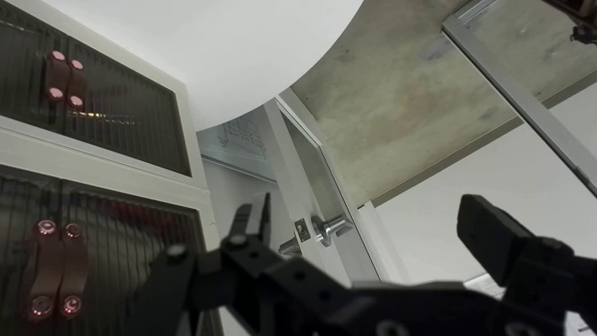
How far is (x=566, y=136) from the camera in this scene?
4.654ft

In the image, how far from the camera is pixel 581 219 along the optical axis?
2.693m

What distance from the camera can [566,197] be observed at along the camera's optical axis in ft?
9.153

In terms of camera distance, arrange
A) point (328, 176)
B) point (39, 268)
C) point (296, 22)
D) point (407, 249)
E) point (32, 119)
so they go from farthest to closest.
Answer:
1. point (407, 249)
2. point (328, 176)
3. point (296, 22)
4. point (32, 119)
5. point (39, 268)

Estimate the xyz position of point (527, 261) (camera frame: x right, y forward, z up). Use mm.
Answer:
(68, 101, -27)

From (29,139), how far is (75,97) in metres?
0.107

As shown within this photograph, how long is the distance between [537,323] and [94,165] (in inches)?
18.93

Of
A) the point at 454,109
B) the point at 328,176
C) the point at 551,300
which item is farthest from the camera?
the point at 454,109

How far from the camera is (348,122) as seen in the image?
2.313 metres

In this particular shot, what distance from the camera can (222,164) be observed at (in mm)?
1252

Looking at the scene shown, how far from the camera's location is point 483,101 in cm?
271.7

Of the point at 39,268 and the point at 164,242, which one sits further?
the point at 164,242

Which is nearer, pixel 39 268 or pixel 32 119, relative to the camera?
pixel 39 268

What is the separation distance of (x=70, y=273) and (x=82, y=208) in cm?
8.7

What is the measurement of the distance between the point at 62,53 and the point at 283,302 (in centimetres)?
58.5

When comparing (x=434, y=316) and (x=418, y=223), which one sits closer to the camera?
(x=434, y=316)

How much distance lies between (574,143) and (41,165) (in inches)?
68.55

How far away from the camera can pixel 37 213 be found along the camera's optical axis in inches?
13.81

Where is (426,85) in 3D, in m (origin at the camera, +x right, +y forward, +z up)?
(0.859, 2.290, 0.554)

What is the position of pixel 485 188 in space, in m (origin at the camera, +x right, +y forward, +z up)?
(1.697, 3.112, -0.185)

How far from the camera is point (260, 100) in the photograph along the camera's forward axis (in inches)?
32.23

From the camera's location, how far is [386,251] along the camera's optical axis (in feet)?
10.712

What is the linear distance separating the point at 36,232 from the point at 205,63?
0.447 m
